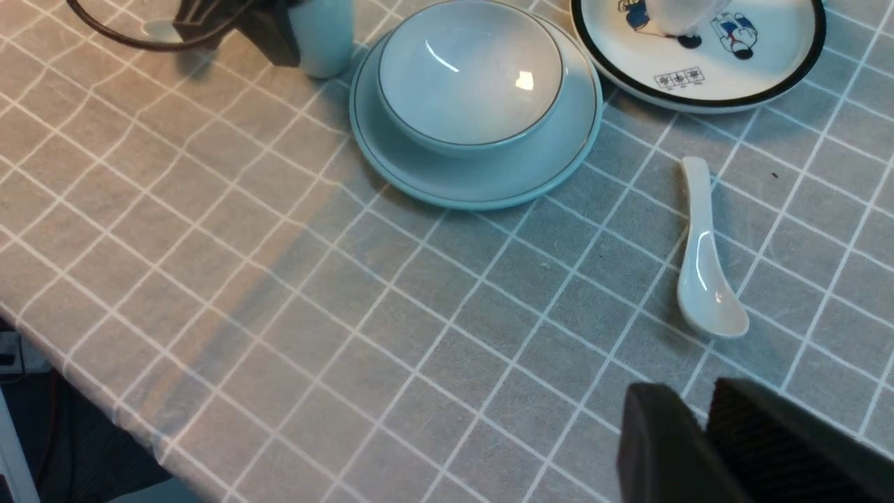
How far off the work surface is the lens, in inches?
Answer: 15.6
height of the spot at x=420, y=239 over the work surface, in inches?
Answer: 0.0
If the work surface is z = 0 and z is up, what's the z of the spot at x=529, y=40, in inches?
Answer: 2.0
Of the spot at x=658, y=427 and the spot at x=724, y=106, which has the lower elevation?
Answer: spot at x=724, y=106
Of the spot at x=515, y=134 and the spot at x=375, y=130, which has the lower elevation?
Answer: spot at x=375, y=130
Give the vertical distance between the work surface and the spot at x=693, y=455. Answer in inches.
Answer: 11.9
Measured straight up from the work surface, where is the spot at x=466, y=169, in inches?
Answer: 0.6
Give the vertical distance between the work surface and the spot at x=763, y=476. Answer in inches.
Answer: 11.4
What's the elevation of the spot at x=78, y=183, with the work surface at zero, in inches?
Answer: 0.0
